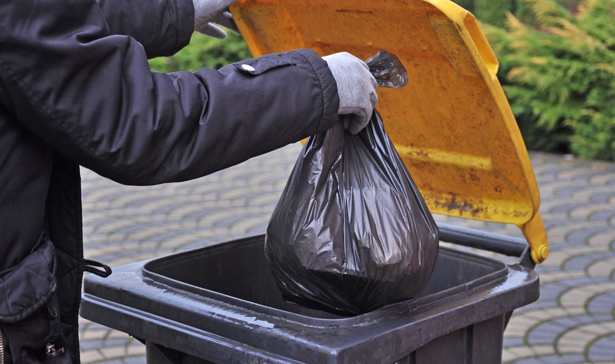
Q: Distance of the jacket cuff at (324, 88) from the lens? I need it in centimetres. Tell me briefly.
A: Roughly 161 centimetres.
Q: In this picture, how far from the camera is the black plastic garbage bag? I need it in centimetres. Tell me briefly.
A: It's about 177 centimetres away.
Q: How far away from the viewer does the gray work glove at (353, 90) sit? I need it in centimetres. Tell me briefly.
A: Maybe 166 centimetres.
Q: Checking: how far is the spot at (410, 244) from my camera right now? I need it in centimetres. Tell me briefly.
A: Looks like 177 centimetres.
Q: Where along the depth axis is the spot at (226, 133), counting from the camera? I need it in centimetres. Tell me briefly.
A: Close to 155 centimetres.
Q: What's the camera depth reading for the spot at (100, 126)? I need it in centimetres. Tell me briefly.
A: I'd say 150 centimetres.
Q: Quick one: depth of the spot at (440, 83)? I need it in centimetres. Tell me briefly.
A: The depth is 200 centimetres.
